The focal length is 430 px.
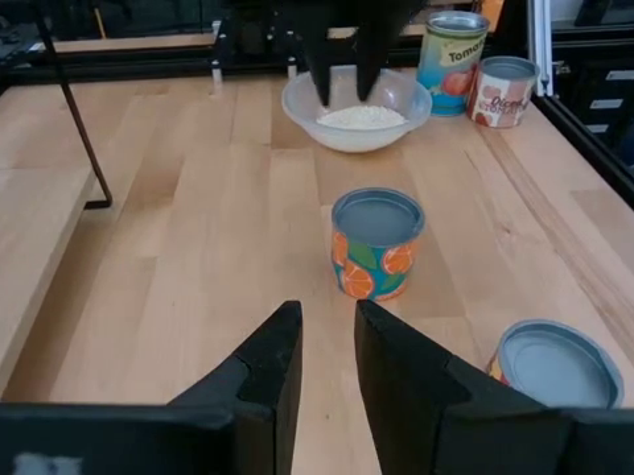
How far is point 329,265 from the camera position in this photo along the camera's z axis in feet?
1.133

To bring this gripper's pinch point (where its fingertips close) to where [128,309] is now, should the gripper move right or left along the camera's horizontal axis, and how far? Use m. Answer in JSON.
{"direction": "left", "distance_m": 0.143}

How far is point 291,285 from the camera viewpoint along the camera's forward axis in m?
0.330

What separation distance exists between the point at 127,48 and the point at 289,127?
13.91 inches

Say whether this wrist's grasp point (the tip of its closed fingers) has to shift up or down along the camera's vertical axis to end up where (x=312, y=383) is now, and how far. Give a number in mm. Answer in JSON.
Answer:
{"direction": "down", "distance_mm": 73}

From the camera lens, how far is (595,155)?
46.4 centimetres

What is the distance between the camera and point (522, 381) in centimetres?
24.7

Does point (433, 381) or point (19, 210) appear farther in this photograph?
point (19, 210)

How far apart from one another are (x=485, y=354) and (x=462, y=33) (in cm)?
34.0

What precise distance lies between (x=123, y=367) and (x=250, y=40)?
0.480m

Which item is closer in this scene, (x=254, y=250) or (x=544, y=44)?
(x=254, y=250)

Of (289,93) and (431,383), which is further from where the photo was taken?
(289,93)

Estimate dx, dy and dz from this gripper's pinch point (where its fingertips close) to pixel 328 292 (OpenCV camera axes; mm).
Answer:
(6, 21, 216)

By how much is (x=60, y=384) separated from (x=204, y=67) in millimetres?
484

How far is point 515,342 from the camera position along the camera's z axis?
0.867 feet

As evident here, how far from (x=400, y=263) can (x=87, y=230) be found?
0.901 ft

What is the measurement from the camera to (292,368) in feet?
0.239

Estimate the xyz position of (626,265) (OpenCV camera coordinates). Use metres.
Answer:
(0.244, 0.023, 0.352)

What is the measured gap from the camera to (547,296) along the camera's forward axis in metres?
0.327

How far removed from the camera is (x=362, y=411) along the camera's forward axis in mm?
260

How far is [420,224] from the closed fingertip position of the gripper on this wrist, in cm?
20.2

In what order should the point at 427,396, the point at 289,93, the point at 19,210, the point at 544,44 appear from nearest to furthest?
the point at 427,396 → the point at 19,210 → the point at 289,93 → the point at 544,44

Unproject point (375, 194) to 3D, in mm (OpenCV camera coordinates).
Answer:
(43, -32, 322)

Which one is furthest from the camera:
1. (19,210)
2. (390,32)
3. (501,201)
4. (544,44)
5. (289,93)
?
(544,44)

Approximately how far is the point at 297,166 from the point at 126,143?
20.5 cm

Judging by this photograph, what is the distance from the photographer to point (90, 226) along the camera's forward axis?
375 millimetres

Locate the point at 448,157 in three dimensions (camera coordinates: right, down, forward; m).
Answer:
(0.137, -0.084, 0.461)
